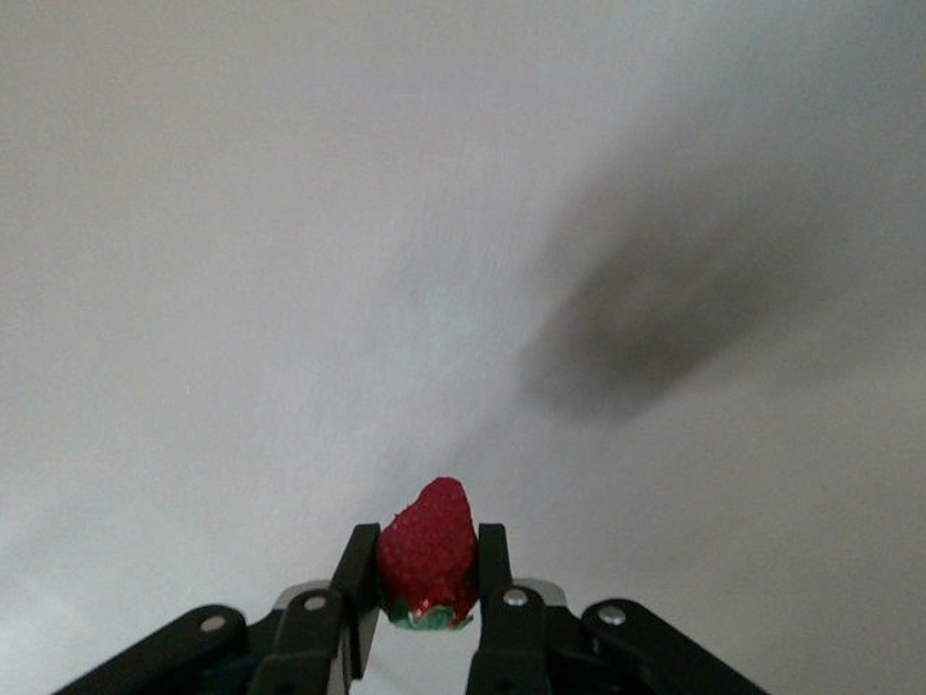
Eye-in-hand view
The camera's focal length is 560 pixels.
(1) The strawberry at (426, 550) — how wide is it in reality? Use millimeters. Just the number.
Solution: 26
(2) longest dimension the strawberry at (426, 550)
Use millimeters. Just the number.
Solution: 36
